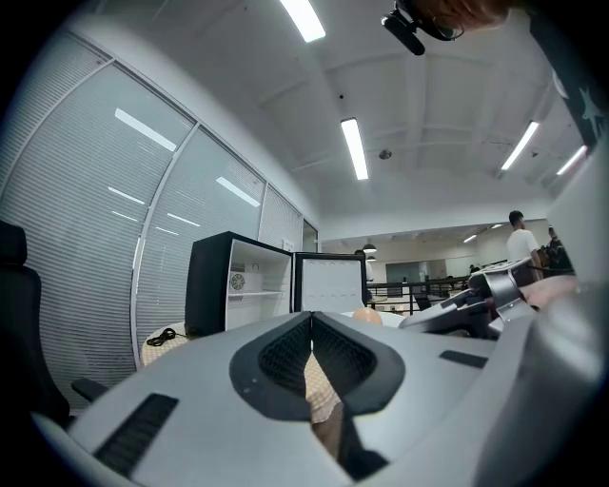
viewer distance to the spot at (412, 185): 292.3 cm
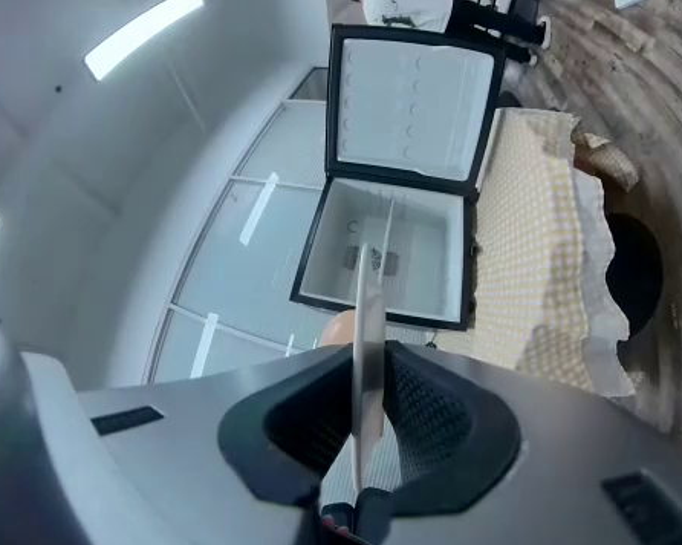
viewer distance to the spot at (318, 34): 193.9 cm
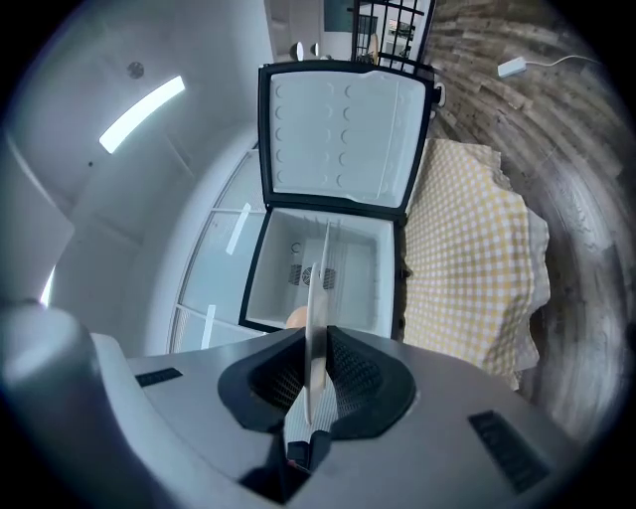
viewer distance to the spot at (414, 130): 26.9 cm
